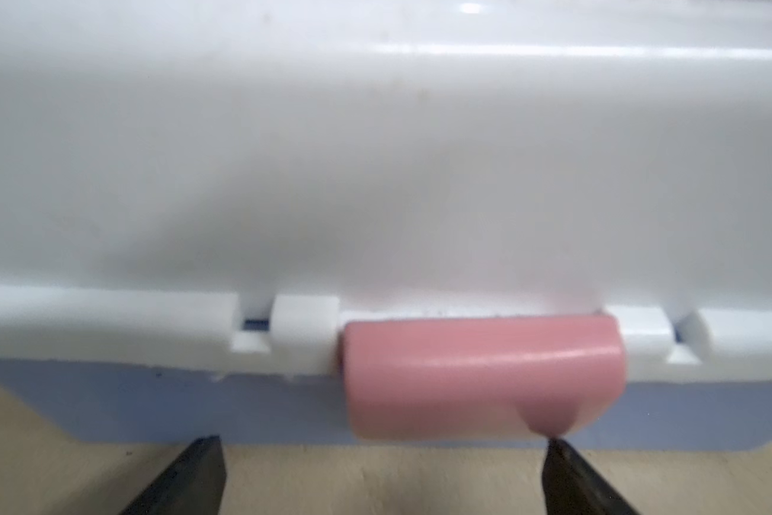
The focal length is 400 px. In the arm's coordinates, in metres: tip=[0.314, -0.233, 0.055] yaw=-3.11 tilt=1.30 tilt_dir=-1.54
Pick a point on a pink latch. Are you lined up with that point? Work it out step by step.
Pink latch: pixel (483, 376)
Going straight down, the gripper lands at: (376, 463)
Offset right in the image ≈ 0.017 m
Offset up in the image ≈ -0.002 m
Image right, in the arm's axes = (cos(yaw), sin(yaw)) = (cos(-3.11), sin(-3.11)) = (-1.000, -0.032)
Image up, in the arm's axes = (-sin(yaw), cos(yaw)) = (0.032, -1.000)
Move = offset right * image right + offset up * image up = 0.017 * (-1.000, -0.032) + (-0.002) * (0.032, -1.000) = (-0.017, 0.001) m
New position = tip + move = (0.314, -0.233) + (-0.017, 0.001) = (0.297, -0.232) m
Distance to move = sqrt((-0.017)^2 + 0.001^2) = 0.017 m
Lined up (within 0.02 m)? 0.017 < 0.02, so yes
